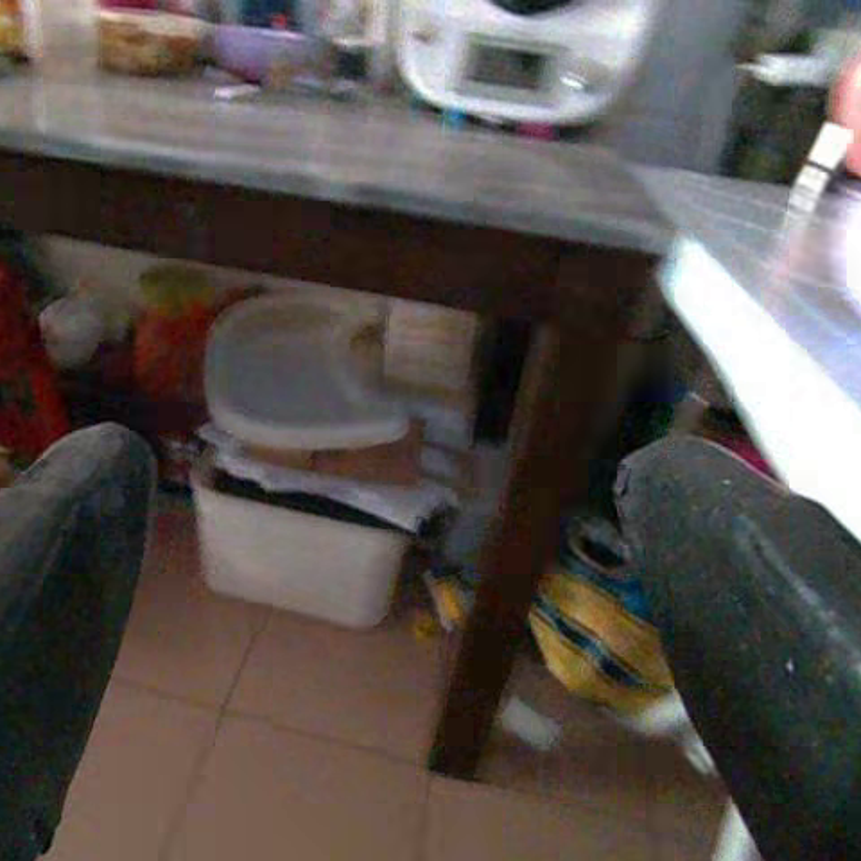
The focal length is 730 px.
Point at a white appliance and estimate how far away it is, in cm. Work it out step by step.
Position in the image: (522, 61)
Endpoints: (399, 62), (639, 62)
Span in pixels = 639 - 399 = 240 px
Actual span: about 26.6 cm
Distance = focal length * actual span / span in pixels = 730 * 26.6 / 240 = 80.9 cm
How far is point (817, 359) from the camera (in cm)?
31.4
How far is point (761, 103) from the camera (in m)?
0.879
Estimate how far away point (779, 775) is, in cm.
6.7
